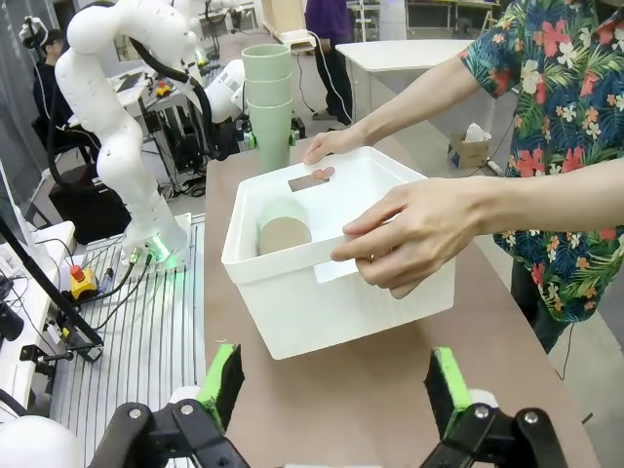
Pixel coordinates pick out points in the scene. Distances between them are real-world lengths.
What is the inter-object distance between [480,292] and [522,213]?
0.39m

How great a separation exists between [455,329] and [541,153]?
35.5cm

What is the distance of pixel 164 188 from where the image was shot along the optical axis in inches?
97.84

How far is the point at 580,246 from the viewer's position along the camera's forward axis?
1.646 feet

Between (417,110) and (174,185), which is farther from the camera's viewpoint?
(174,185)

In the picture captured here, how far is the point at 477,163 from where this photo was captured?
93.40 inches

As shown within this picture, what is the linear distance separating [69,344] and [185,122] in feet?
7.38

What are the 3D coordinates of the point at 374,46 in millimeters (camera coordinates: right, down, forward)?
(401, -1285, 1977)

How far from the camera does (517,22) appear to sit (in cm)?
45.4

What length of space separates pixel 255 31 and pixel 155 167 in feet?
5.26

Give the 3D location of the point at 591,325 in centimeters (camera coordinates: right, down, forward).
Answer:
(149.6, 43.0, 141.2)

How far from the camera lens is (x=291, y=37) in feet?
6.69

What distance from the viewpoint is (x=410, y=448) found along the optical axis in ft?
1.47

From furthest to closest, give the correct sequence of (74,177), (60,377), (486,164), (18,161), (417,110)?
(18,161) > (486,164) > (74,177) > (60,377) > (417,110)

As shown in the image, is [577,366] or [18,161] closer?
[577,366]

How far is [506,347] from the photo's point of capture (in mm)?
538

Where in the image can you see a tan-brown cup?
[284, 235]

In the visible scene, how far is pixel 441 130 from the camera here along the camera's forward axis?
9.407 ft
